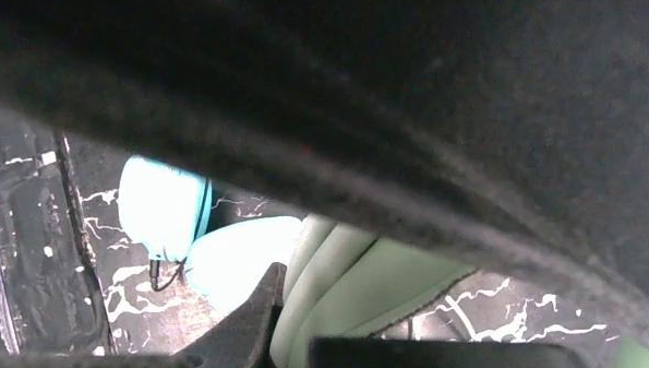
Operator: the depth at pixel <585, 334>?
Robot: 385 millimetres
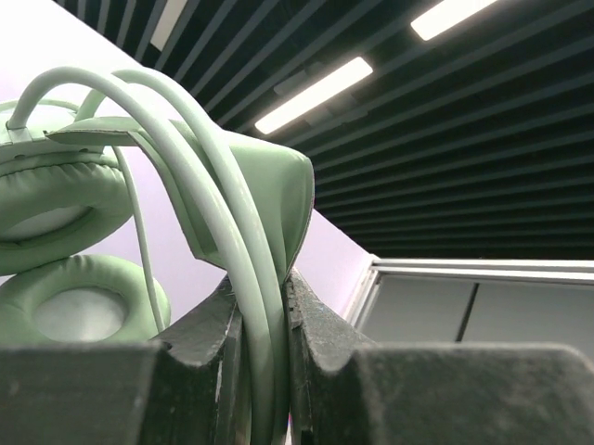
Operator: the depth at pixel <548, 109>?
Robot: 1933 millimetres
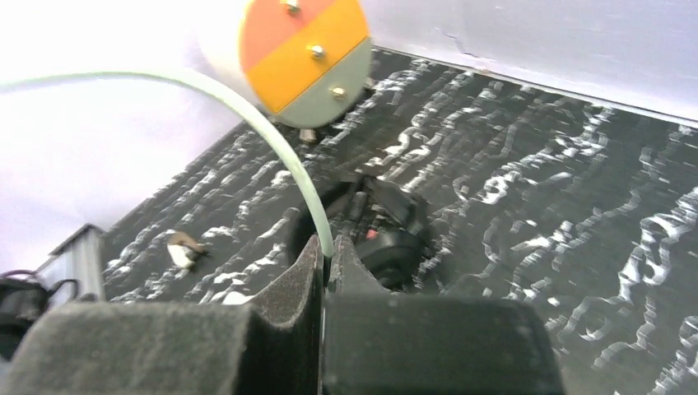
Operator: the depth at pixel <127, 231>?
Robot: 705 millimetres
